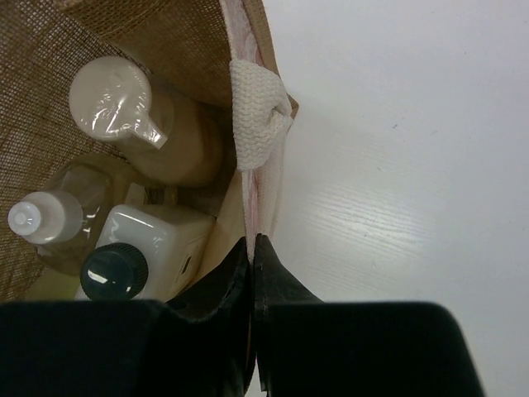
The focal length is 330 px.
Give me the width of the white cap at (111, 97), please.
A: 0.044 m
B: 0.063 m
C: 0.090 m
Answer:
A
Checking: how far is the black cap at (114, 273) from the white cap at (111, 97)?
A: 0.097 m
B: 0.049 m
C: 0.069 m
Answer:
A
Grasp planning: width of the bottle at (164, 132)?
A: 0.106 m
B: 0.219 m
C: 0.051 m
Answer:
C
